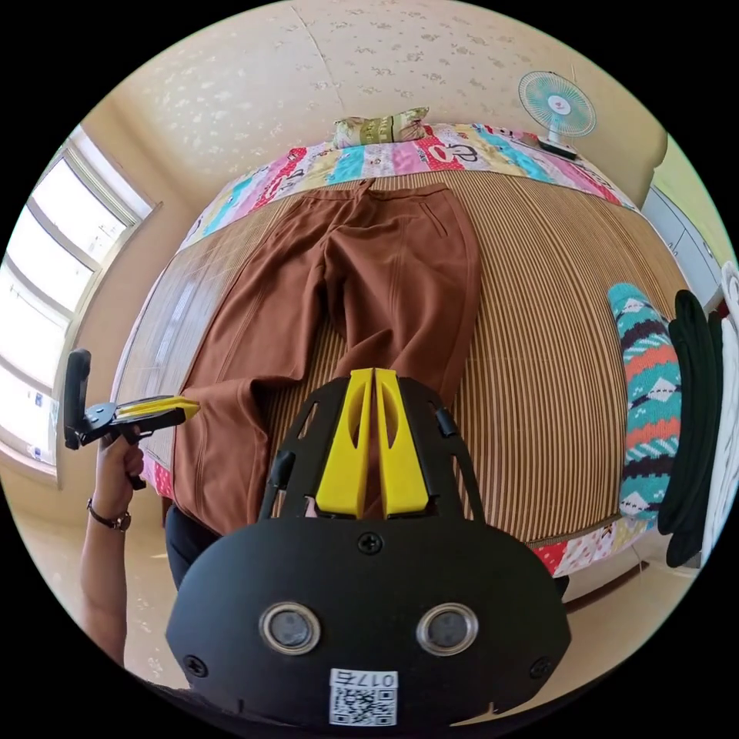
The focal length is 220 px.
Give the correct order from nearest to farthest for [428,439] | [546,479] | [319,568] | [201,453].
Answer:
[319,568], [428,439], [546,479], [201,453]

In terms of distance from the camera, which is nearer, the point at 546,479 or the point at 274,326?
the point at 546,479

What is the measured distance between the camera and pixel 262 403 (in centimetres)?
26.9

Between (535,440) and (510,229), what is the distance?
1.151 feet

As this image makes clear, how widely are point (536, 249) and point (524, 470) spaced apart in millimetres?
342

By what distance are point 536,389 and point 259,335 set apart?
0.394m

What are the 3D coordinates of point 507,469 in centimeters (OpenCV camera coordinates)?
(14.4, 9.5, 18.2)

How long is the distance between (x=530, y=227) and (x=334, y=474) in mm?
483

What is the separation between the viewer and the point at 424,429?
0.082 meters

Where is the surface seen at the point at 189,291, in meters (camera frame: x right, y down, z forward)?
(-0.517, -0.247, 0.474)

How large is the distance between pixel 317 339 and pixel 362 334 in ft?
0.224

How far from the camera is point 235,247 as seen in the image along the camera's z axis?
18.36 inches

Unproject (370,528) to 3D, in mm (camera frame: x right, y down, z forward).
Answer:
(1, 39, 47)

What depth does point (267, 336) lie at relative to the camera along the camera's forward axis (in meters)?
0.311

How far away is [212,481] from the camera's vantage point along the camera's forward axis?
24.7cm

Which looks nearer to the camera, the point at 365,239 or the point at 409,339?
the point at 409,339

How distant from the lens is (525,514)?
0.159m

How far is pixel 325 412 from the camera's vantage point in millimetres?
90

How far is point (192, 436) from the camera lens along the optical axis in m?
0.277

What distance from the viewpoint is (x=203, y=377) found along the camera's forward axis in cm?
32.3

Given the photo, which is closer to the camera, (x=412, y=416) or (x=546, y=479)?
(x=412, y=416)

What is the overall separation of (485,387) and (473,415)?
1.35 inches

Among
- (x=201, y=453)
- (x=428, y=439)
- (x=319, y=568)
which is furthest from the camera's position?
(x=201, y=453)
